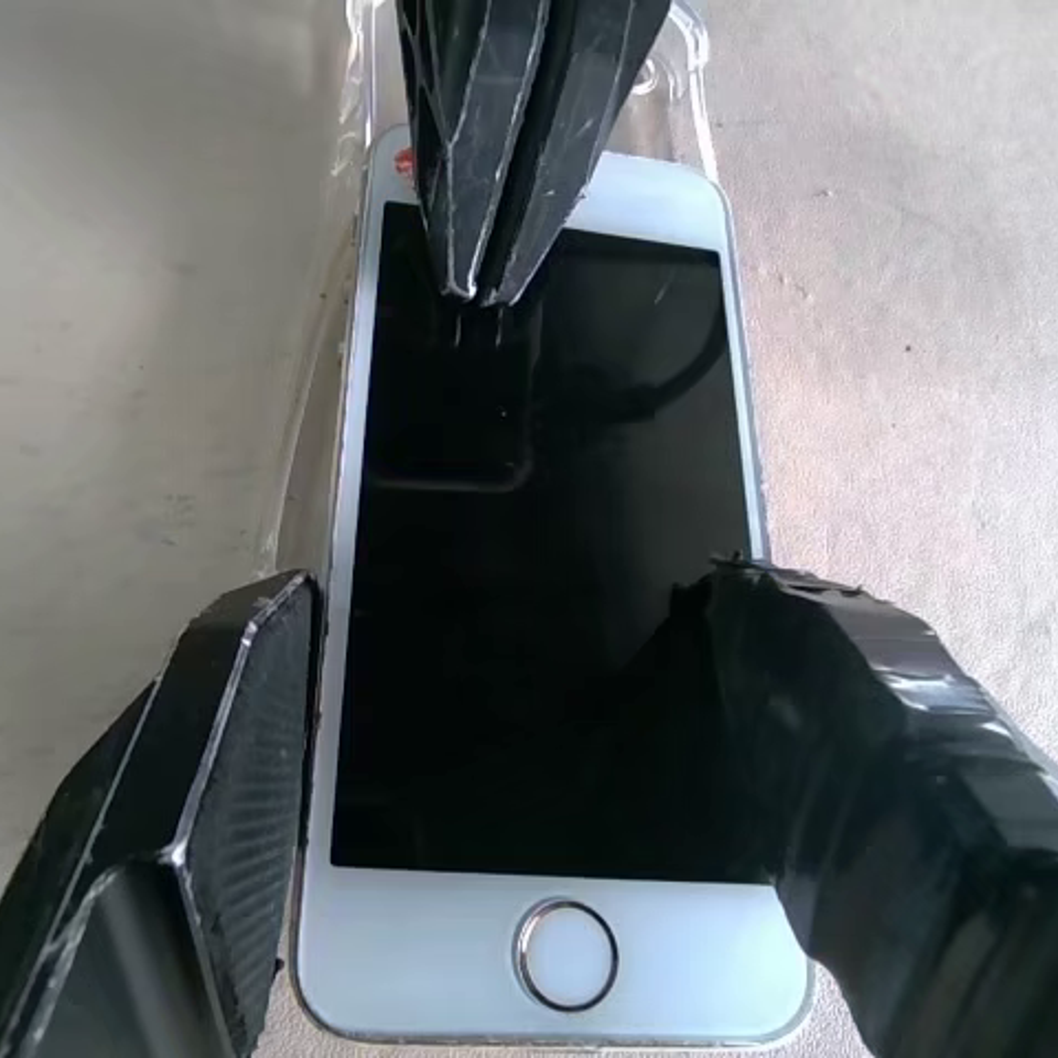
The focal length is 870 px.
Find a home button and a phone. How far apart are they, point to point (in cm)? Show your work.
Home button: pixel (567, 953), depth ≈ 8.9 cm
Phone: pixel (527, 871), depth ≈ 9.2 cm
Offset in the image plane ≈ 0.8 cm
Depth offset = 9.2 − 8.9 = 0.3 cm
Straight-line distance = √(offset in the image plane² + depth offset²) = √(0.8² + 0.3²) = 0.9 cm
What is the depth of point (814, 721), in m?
0.075
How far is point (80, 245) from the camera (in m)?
0.130
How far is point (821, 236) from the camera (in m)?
0.153
